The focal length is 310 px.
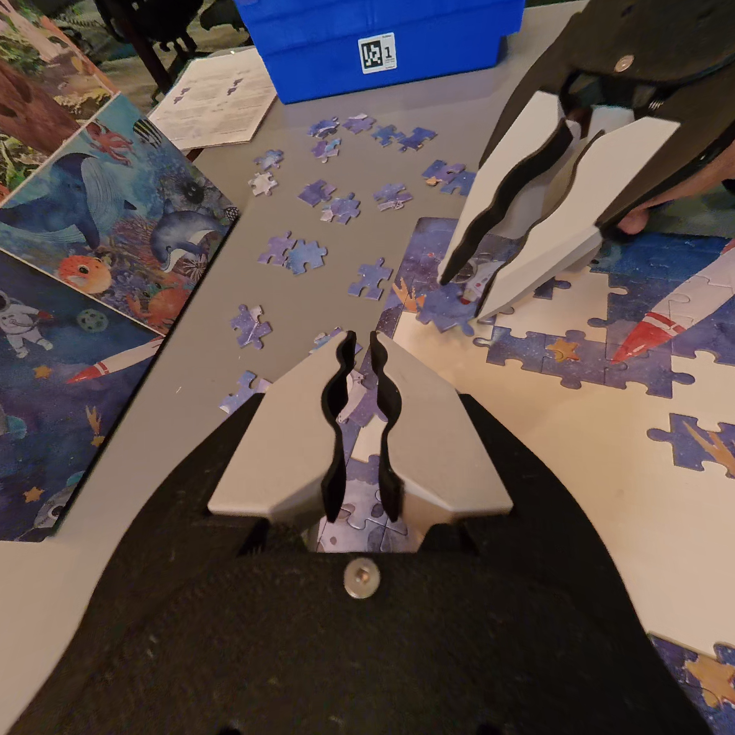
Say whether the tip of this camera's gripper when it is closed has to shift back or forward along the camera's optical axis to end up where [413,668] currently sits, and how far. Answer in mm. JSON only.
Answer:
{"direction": "back", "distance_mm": 111}

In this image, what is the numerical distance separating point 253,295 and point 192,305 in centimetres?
5.7

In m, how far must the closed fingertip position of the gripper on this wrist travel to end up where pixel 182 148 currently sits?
0.440

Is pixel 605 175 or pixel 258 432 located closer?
pixel 258 432

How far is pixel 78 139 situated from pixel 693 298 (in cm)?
41.5

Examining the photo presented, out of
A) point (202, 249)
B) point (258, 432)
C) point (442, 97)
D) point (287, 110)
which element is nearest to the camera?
point (258, 432)

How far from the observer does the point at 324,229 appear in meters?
0.280

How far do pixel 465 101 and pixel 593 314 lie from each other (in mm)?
288

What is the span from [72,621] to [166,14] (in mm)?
2681

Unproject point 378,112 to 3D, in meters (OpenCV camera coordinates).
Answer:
(0.012, -0.293, 0.355)

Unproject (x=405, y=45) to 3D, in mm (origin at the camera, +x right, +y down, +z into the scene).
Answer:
(42, -354, 340)

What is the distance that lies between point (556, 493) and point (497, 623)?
33mm

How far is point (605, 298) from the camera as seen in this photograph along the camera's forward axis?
7.77 inches

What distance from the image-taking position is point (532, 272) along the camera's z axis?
152 mm

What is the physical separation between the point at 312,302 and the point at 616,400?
0.678 feet

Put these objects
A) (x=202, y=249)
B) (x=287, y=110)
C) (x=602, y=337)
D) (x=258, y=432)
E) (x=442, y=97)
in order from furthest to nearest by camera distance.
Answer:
(x=287, y=110), (x=442, y=97), (x=202, y=249), (x=602, y=337), (x=258, y=432)

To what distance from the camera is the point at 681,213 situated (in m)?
0.215

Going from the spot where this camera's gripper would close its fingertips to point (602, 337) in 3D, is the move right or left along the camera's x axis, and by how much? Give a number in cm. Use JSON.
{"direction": "right", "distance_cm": 14.2}

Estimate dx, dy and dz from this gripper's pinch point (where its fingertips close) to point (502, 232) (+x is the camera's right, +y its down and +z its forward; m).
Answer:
(0.089, -0.075, 0.052)

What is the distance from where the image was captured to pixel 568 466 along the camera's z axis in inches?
6.26

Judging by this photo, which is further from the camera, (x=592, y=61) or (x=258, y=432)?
(x=592, y=61)

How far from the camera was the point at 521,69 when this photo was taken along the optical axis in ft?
1.104

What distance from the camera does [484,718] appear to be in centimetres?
3.8

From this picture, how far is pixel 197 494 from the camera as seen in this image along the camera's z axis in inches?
2.63

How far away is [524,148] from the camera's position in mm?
156

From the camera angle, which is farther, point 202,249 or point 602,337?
point 202,249

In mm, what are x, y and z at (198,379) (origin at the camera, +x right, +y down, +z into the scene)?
(-126, 9, 230)
